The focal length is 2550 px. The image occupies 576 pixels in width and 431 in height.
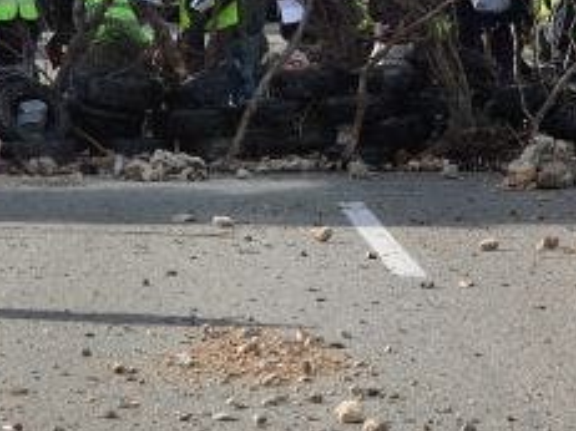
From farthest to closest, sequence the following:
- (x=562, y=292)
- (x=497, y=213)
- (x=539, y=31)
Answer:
1. (x=539, y=31)
2. (x=497, y=213)
3. (x=562, y=292)

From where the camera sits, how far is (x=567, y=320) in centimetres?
1093

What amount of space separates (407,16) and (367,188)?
2.58 meters

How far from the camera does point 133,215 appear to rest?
1542 centimetres

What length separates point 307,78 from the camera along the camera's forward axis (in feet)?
62.6

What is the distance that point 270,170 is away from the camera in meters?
18.7

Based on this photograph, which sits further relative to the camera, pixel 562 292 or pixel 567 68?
pixel 567 68

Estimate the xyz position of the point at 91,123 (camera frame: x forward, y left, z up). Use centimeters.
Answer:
(1910, 148, 69)

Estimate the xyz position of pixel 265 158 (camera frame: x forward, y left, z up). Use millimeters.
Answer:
(19047, 168, 428)

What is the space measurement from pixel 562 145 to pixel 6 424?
10.0 m

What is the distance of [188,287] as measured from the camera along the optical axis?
11957 mm

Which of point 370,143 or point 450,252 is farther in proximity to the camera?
point 370,143

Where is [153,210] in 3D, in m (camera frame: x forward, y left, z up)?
(15.76, 0.83, 0.03)

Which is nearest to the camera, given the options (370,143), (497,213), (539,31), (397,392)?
(397,392)

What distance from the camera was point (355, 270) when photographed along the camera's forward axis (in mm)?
12647

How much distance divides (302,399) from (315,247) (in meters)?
4.71

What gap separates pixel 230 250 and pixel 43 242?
1.09m

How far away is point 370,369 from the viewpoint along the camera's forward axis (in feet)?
31.4

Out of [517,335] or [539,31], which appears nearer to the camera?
[517,335]

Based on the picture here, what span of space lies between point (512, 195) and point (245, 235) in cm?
303

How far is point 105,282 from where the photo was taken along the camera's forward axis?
12.1 meters

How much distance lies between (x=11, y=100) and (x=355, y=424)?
11.1 m

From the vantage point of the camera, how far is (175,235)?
46.9 feet
